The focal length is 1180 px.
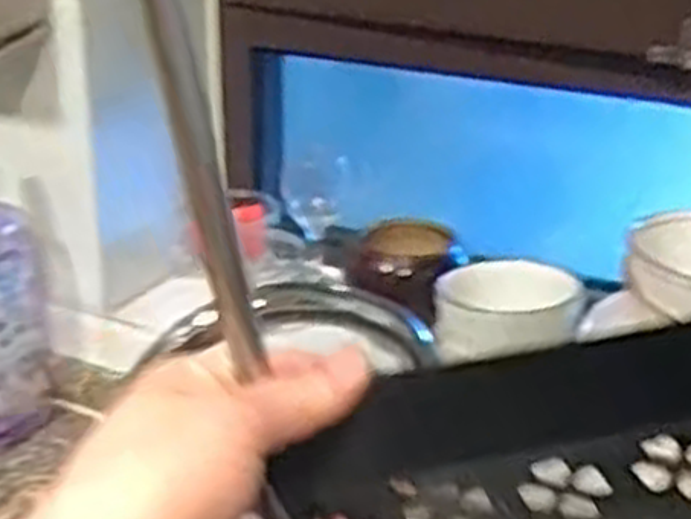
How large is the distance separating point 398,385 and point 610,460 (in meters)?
0.077

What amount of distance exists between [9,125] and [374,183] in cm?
38.0

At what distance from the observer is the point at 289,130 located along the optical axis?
121.4cm

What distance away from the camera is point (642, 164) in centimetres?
107.4

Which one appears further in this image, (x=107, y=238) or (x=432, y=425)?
(x=107, y=238)

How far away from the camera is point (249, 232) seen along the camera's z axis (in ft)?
3.730

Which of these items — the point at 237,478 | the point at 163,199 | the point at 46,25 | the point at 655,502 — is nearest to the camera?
the point at 237,478

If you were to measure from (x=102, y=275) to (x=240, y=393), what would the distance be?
2.607 ft

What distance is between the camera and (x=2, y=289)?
1.055 m

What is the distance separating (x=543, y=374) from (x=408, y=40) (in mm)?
740

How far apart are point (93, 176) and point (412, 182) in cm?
32.8

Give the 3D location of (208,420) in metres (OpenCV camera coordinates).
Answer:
(-0.042, 0.049, 0.357)

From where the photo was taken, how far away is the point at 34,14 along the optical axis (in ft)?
3.252

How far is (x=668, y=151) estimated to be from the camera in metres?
1.053

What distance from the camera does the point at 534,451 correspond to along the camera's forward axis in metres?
0.409

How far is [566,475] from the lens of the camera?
0.401 meters

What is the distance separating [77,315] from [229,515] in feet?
2.691

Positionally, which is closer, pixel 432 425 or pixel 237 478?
pixel 237 478

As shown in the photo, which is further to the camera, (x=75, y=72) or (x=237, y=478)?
(x=75, y=72)

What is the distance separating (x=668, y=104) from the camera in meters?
1.020

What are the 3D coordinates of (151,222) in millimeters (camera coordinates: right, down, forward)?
(-186, -36, 1129)

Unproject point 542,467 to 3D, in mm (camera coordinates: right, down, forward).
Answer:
(66, 70, 402)

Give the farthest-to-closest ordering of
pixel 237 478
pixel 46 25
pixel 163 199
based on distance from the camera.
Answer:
pixel 163 199, pixel 46 25, pixel 237 478
